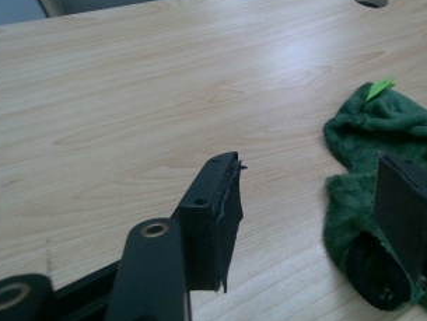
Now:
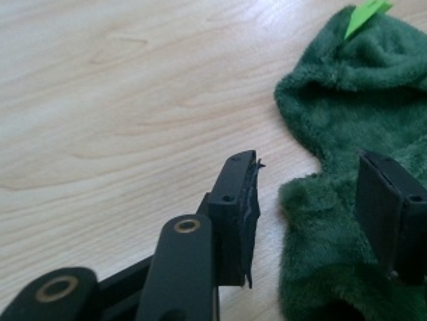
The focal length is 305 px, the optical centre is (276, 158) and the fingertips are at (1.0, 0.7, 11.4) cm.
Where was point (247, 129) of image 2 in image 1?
[304, 148]
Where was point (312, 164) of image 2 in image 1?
[343, 171]
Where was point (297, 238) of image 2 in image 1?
[335, 205]
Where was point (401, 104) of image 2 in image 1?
[398, 142]
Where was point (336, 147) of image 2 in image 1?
[358, 161]
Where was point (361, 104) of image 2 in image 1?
[374, 139]
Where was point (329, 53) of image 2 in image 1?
[357, 108]
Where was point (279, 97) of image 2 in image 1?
[326, 130]
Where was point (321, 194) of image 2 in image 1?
[349, 182]
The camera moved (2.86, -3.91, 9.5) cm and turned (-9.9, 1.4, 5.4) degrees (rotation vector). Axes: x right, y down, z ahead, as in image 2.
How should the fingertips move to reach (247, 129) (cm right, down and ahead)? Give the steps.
Match in image 1: (304, 148)
Lens distortion: small
Corrected for the turn = (304, 148) rotated by (9.9, -1.4, -5.4) degrees = (293, 92)
Disparity in x = 293 - 247 = 46 px
Pixels from centre = 293 - 276 = 17 px
Depth = (focal length * move right - pixels from centre * move ahead) / disparity = (305 * 2.86 - 17 * 9.5) / 46 = (872.3 - 161.5) / 46 = 710.8 / 46 = 15.5 cm
Right of the camera = (x - centre x) * depth / focal length = (247 - 276) * 15.5 / 305 = -1.5 cm
Down from the camera = (y - centre y) * depth / focal length = (129 - 158) * 15.5 / 305 = -1.5 cm
From the fingertips = (right, down, depth) - fingertips = (-1.5, -1.5, 15.5) - (1.0, 0.7, 11.4) = (-2.5, -2.2, 4.1) cm
Would the fingertips close on that exact spot? no
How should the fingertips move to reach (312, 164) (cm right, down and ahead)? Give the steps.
Match in image 1: (343, 171)
Lens distortion: small
Corrected for the turn = (343, 171) rotated by (9.9, -1.4, -5.4) degrees = (334, 112)
Disparity in y = 112 - 164 = -52 px
Pixels from centre = 112 - 158 = -46 px
Depth = (focal length * move down - pixels from centre * move ahead) / disparity = (305 * (-3.91) - (-46) * 9.5) / (-52) = (-1192.55 - (-437)) / (-52) = -755.55 / (-52) = 14.5 cm
Right of the camera = (x - centre x) * depth / focal length = (312 - 276) * 14.5 / 305 = 1.7 cm
Down from the camera = (y - centre y) * depth / focal length = (164 - 158) * 14.5 / 305 = 0.3 cm
From the fingertips = (right, down, depth) - fingertips = (1.7, 0.3, 14.5) - (1.0, 0.7, 11.4) = (0.7, -0.4, 3.1) cm
Would the fingertips close on that exact spot? no
